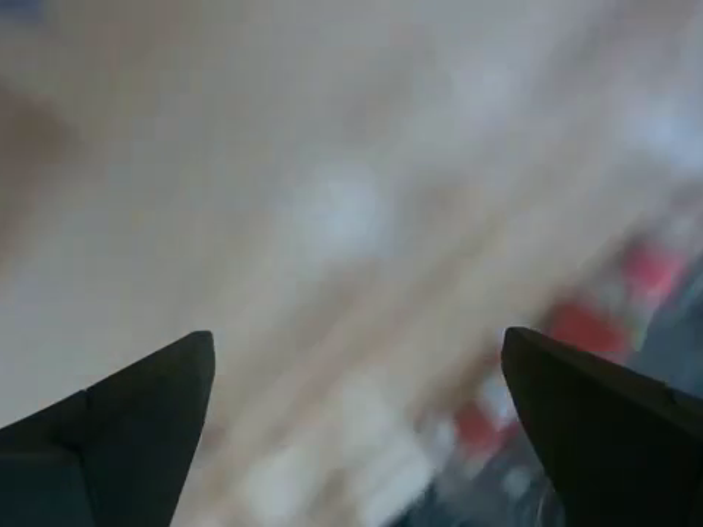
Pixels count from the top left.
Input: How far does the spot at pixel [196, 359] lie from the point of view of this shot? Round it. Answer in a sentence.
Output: The camera is 9cm from the spot at pixel [196, 359].
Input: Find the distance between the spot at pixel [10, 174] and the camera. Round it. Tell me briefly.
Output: 10cm.
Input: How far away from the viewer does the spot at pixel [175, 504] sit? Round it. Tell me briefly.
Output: Roughly 8cm.
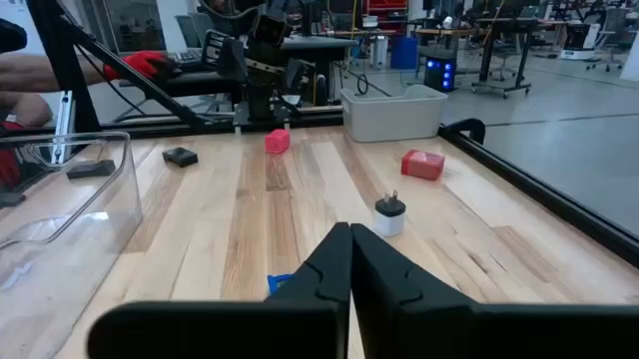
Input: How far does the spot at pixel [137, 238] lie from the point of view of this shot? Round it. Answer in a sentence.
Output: The camera is 38cm from the spot at pixel [137, 238].
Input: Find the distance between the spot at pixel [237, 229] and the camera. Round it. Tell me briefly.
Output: 39cm.
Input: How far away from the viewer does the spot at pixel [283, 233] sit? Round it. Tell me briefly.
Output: Roughly 38cm.
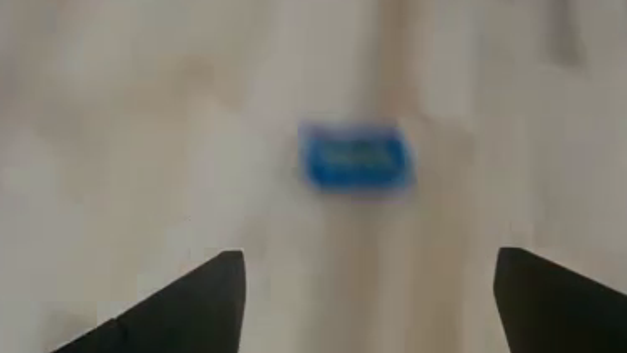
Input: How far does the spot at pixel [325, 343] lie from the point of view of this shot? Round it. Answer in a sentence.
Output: The camera is 28cm from the spot at pixel [325, 343].
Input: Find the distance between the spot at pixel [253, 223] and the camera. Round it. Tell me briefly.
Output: 31cm.
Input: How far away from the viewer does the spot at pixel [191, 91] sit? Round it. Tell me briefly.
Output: Roughly 36cm.
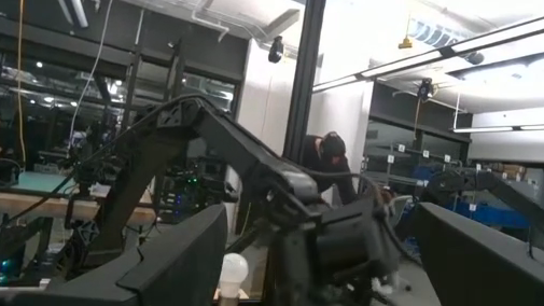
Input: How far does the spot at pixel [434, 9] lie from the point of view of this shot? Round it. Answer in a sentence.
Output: The camera is 319cm from the spot at pixel [434, 9].
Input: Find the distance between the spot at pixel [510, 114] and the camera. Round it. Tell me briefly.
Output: 476cm.
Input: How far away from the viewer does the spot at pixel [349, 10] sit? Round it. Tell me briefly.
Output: Roughly 343cm.
